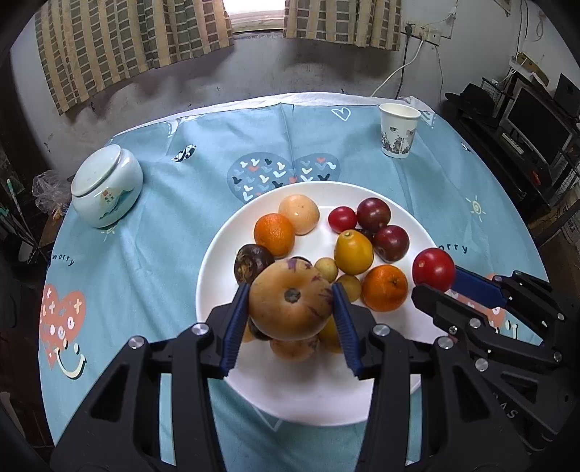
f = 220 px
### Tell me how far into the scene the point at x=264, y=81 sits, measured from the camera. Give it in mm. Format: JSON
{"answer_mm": 784}

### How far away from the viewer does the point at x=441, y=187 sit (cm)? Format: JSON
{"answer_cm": 30}

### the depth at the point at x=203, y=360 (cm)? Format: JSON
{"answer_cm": 6}

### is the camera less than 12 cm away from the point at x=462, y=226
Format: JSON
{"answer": false}

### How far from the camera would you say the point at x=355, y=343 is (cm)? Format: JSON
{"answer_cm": 7}

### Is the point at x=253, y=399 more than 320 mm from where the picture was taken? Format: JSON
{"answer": false}

